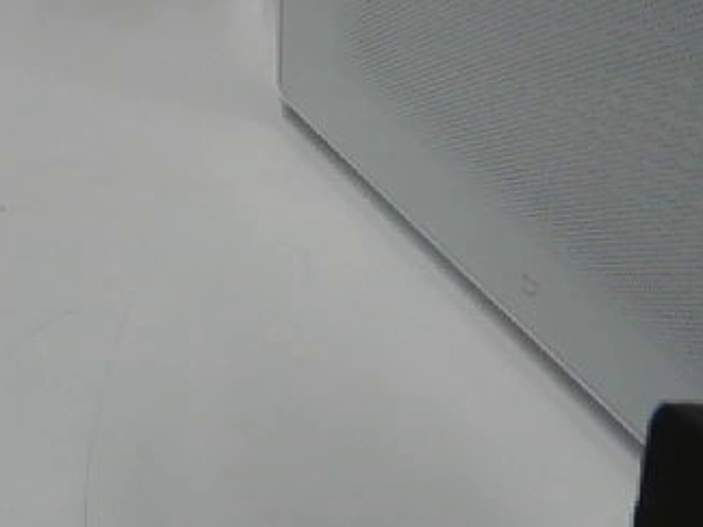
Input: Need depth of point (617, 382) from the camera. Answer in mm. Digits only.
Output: 423
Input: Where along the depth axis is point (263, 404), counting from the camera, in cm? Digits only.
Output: 43.1
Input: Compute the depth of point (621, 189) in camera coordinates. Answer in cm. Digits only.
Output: 37.0
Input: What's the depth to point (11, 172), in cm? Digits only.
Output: 51.3
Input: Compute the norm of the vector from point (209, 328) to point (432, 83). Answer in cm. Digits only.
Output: 13.8
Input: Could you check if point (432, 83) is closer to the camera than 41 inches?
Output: Yes
